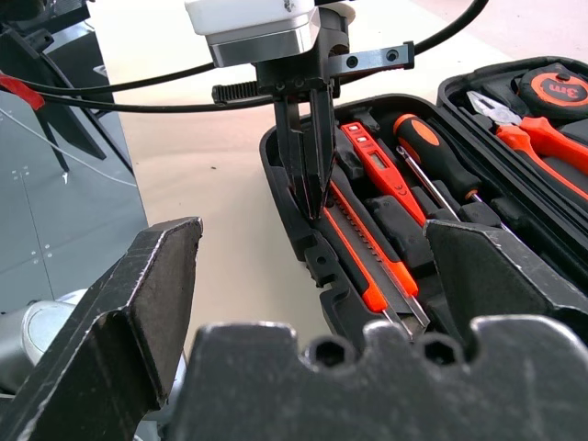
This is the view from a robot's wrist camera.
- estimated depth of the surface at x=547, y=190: 22 cm.
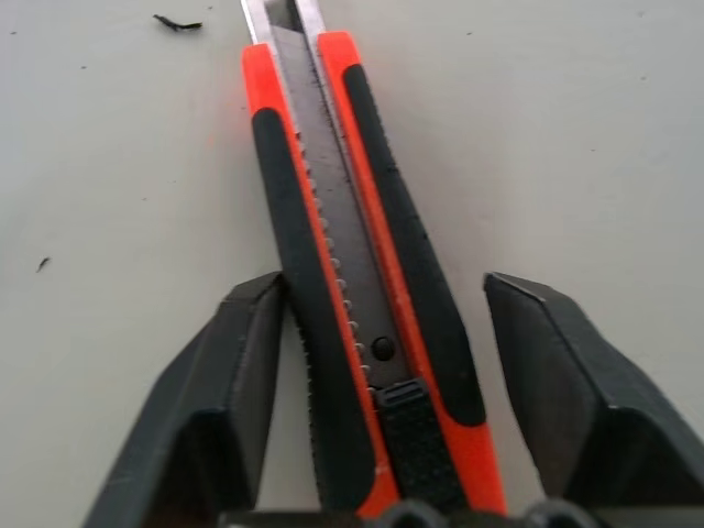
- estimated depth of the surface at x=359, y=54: 12 cm.
